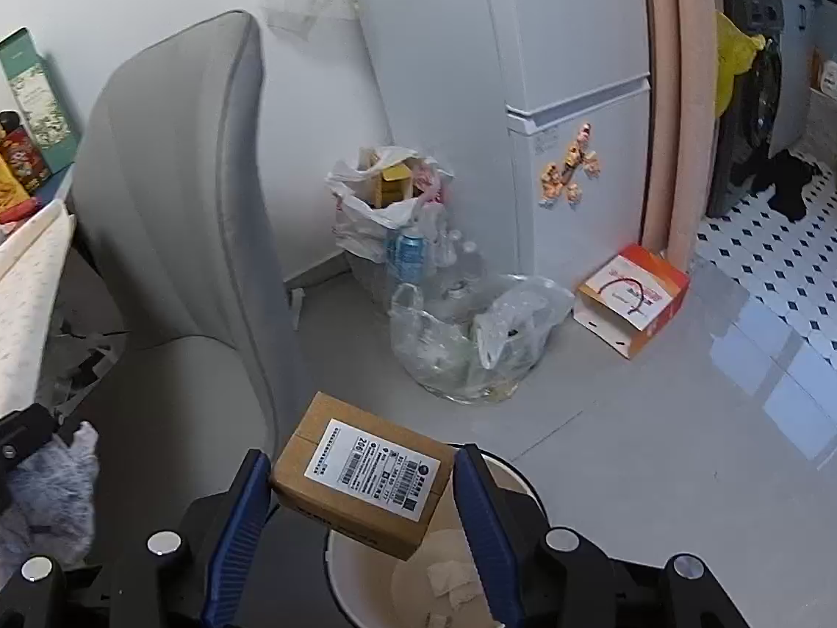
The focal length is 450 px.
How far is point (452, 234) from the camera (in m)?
1.10
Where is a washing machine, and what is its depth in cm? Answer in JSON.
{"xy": [728, 175], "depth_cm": 105.7}
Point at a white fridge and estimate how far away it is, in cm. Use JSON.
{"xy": [475, 89], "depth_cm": 74.8}
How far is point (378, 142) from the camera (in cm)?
118.7
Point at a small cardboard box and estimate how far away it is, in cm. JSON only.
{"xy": [353, 471], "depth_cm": 11.9}
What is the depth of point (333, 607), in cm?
78.1
